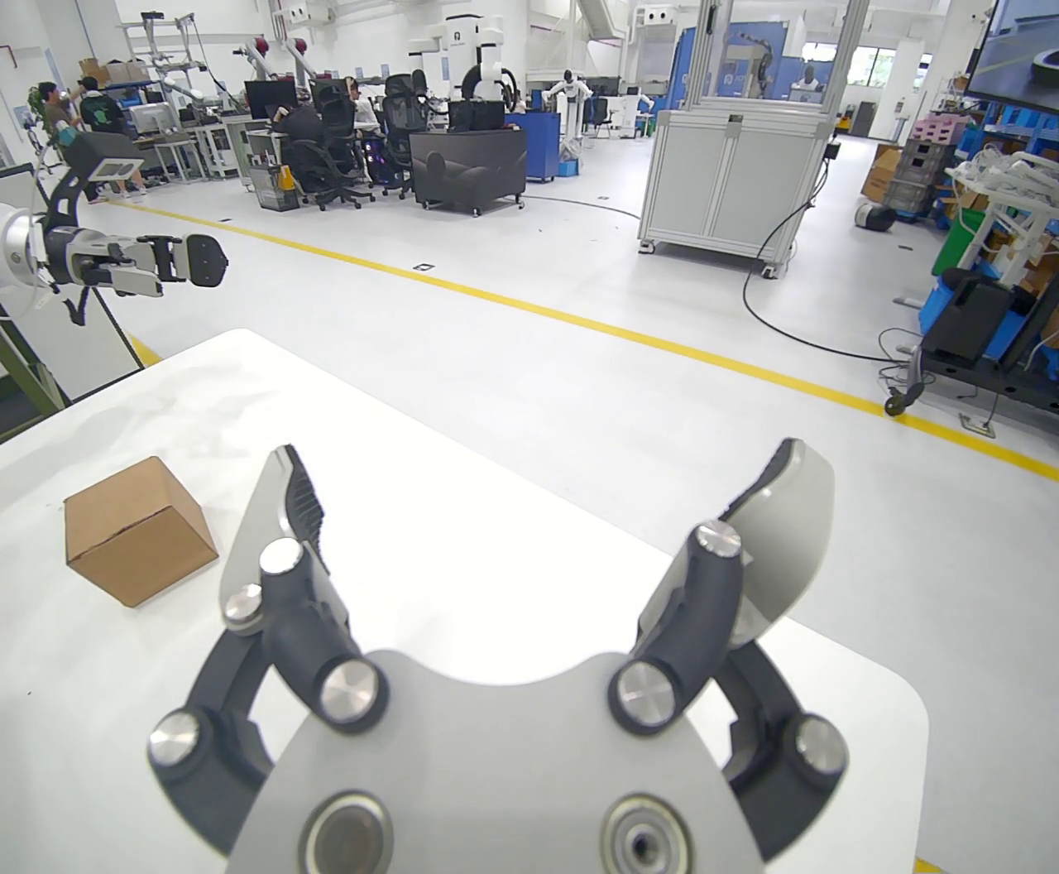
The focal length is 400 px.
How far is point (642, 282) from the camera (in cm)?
247.9
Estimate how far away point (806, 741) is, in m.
0.06
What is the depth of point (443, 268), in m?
2.58
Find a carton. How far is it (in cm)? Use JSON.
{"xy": [137, 530], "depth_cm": 31.5}
